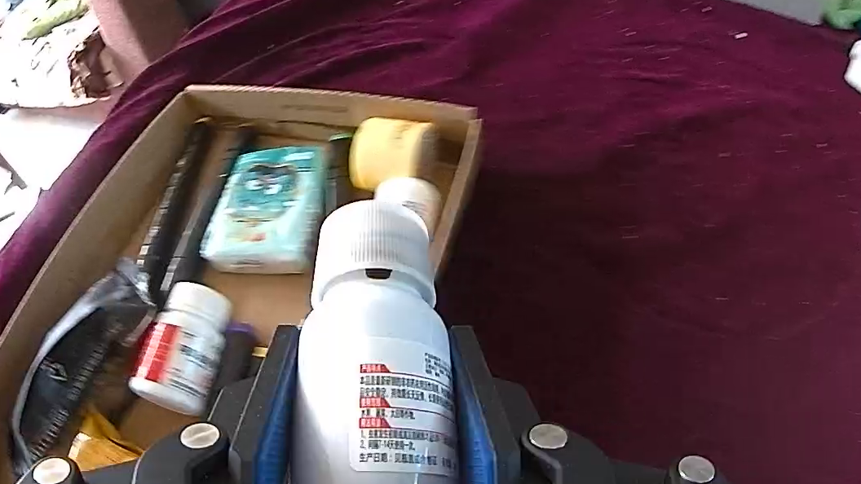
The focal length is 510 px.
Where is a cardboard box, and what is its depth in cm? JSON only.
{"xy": [108, 231], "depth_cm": 27.6}
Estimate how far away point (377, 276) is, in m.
0.111
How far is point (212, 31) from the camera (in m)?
0.411
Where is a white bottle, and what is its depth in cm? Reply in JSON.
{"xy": [375, 437], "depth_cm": 8.4}
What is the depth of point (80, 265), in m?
0.259
